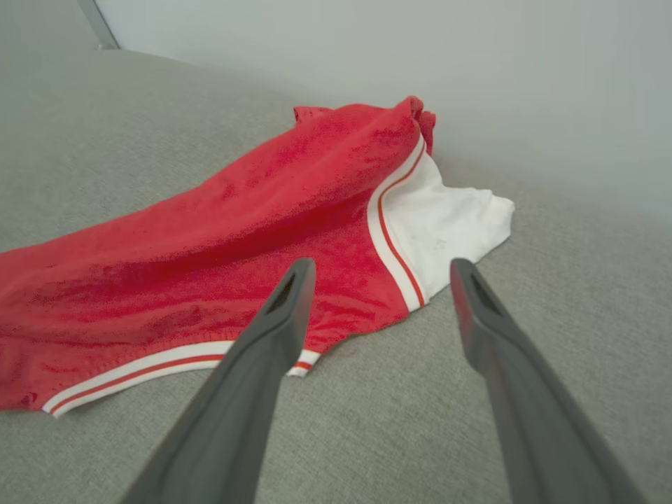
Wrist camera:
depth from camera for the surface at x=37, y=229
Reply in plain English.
29.7 cm, roughly.
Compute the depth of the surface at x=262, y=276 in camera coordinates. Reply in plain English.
I'd say 24.5 cm.
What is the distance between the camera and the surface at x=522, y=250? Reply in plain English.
Its depth is about 25.3 cm.
